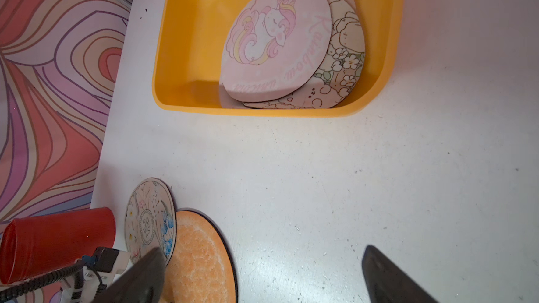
Q1. How far would my fingertips travel in a straight line to get to the unicorn coaster at (274, 41) (cm)? Number only.
A1. 27.1

Q2. I need the distance from the fingertips to the yellow box at (179, 53). In cm, please. Number only.
A2. 38.0

Q3. How far does the TCP still need to travel forward to reach the level of the cream coaster at (346, 63) (cm)? Number only.
A3. 20.1

Q4. Relative to my fingertips, how far to the side is the cream coaster at (346, 63) (cm)? Number only. Use signs: + is right.
A4. 9.4

